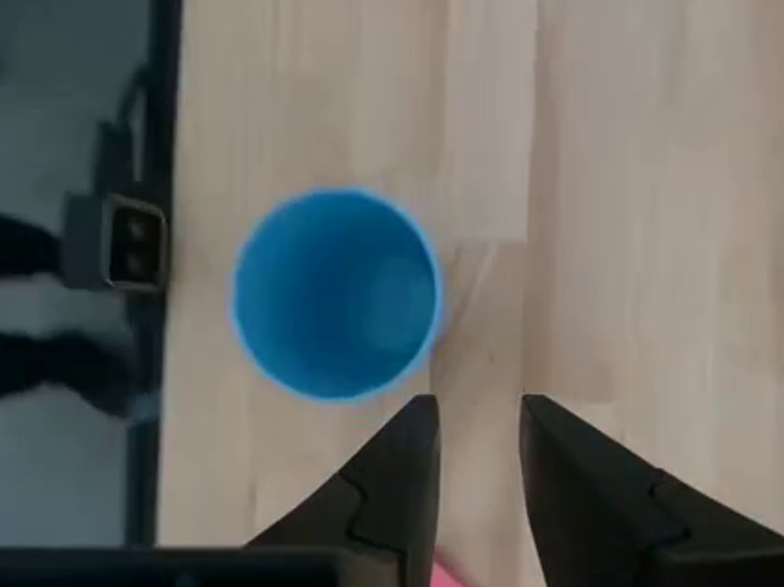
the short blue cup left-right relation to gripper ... left
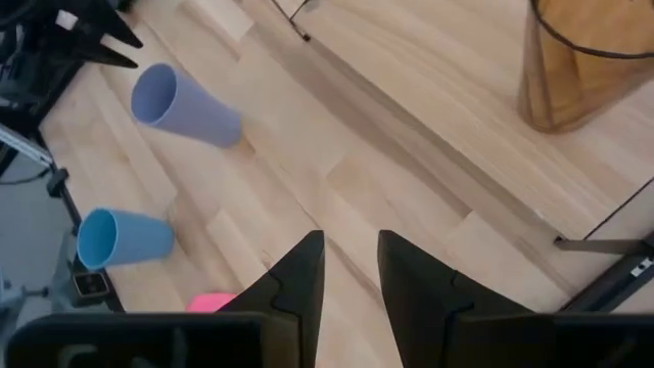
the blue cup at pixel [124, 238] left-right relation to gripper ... left
